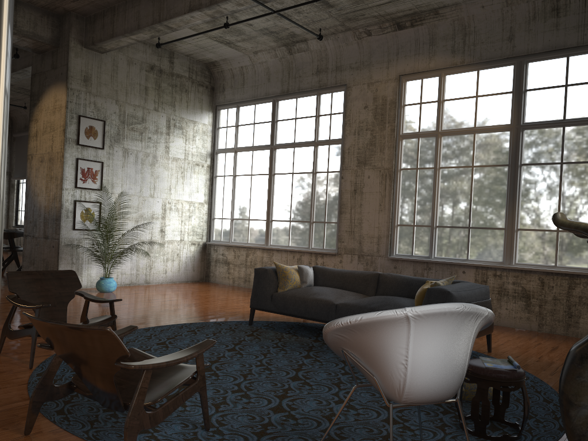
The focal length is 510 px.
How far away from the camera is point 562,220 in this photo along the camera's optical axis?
7.29 feet

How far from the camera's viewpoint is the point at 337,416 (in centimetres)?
299

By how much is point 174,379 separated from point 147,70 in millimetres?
9250

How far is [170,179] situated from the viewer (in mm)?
11606

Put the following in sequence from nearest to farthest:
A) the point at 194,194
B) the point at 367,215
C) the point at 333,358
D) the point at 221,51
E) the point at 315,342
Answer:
the point at 333,358
the point at 315,342
the point at 367,215
the point at 221,51
the point at 194,194

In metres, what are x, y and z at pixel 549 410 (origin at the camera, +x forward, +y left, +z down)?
(4.13, -2.07, 1.41)

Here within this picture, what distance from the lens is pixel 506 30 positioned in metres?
8.28

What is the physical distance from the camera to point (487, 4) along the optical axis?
8.28 meters

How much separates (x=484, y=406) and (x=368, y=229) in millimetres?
6467

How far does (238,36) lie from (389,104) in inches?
136

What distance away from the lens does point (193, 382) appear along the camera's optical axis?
325cm

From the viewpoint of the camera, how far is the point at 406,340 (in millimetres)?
2525

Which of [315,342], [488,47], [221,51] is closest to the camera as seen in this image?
[315,342]

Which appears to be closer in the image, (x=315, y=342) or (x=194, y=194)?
(x=315, y=342)

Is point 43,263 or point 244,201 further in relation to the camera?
point 244,201

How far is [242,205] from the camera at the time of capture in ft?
39.2

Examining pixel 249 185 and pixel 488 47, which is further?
pixel 249 185

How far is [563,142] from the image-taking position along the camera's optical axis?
7.77 meters

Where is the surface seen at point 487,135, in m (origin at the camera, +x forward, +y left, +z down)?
(8.48, -3.23, -1.69)

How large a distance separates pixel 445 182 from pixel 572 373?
23.3 ft

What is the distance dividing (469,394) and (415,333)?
6.83ft

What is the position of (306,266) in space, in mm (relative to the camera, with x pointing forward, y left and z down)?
(7598, -184, 436)

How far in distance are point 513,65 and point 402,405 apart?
289 inches
